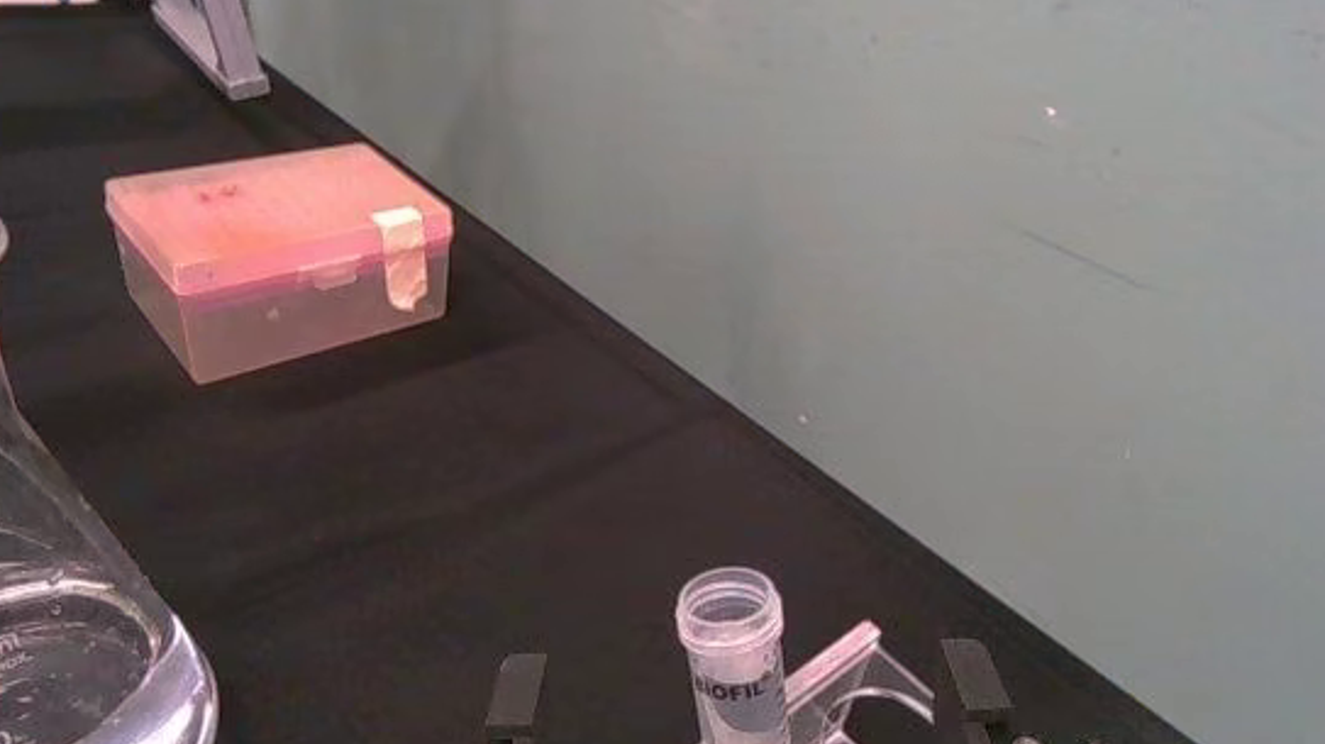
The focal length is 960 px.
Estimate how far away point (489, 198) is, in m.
1.161
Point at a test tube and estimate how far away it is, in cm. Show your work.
Pixel: (730, 608)
Edges: (701, 724), (786, 718)
Size in pixels = √((786 − 701)² + (724 − 718)²) = 85 px
True size ≈ 1.5 cm
Distance = focal length × true size / size in pixels = 960 × 1.5 / 85 = 16.9 cm
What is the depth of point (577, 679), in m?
0.291
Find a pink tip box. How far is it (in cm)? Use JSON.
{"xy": [274, 257], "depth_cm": 36.6}
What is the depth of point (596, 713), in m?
0.282
